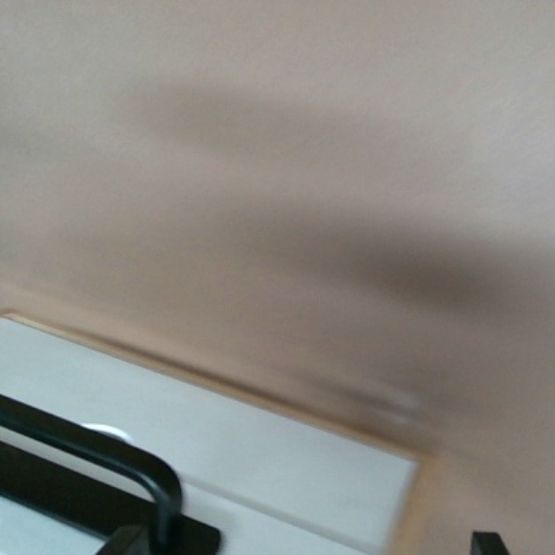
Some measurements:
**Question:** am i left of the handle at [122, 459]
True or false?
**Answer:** False

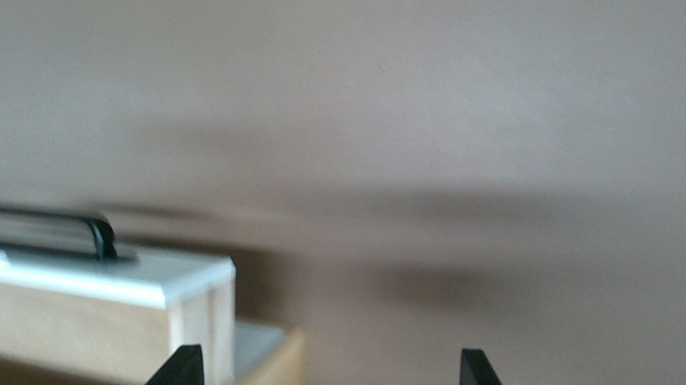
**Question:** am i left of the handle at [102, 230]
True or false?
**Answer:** False

